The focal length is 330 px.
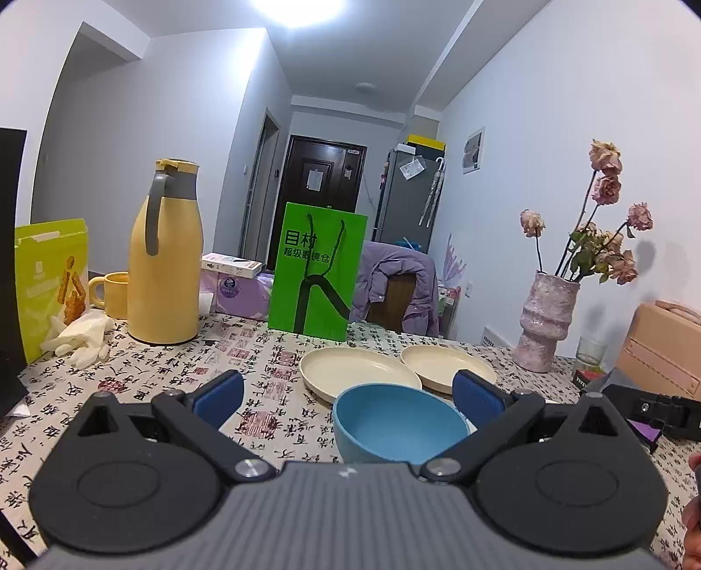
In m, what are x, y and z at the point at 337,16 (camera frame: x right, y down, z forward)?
(-0.104, -2.428, 2.134)

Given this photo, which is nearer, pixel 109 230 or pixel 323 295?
pixel 323 295

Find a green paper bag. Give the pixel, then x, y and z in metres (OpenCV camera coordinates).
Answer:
(317,275), at (-0.067, -0.035, 0.695)

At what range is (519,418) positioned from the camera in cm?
7.8

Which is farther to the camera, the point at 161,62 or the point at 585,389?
the point at 161,62

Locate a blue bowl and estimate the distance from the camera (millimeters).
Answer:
(396, 424), 385 millimeters

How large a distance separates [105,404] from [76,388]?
0.392 metres

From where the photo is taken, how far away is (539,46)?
4.275ft

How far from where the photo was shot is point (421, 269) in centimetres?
139.1

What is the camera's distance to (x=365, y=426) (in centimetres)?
37.5

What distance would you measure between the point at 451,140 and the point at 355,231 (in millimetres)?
2924

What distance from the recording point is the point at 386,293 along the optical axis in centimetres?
141.1

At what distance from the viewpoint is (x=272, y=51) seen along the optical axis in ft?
9.285

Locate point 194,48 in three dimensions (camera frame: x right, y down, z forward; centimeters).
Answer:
(-156.1, -246.0, 235.7)

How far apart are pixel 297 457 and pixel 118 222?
3421 mm

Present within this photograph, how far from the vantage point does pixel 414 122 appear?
3.669 m

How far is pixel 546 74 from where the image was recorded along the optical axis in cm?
126.8

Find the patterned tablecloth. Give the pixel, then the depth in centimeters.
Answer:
(176, 377), 43.0 centimeters

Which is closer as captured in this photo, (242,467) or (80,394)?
(242,467)

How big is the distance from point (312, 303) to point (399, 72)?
3.509m

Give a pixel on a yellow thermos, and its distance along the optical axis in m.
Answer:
(163, 259), 0.476 m
